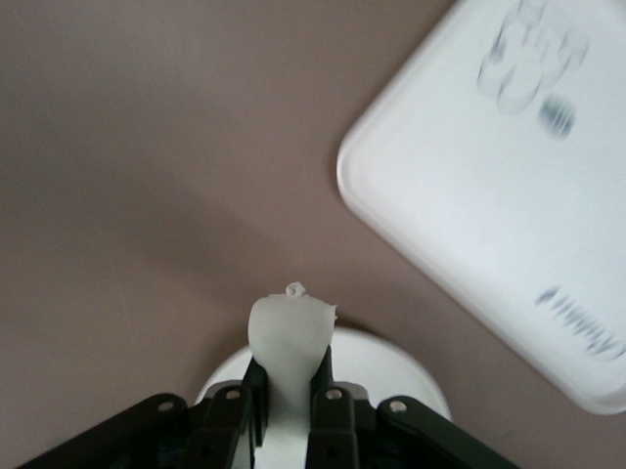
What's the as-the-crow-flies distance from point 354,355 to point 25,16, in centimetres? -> Straight line: 32.3cm.
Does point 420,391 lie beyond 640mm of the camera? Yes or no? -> No
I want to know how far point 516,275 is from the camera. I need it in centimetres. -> About 27.8cm from the camera.
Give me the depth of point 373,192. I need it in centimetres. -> About 26.2cm.
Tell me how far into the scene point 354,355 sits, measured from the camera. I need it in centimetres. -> Roughly 28.7cm.
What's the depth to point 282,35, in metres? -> That's 0.251m.
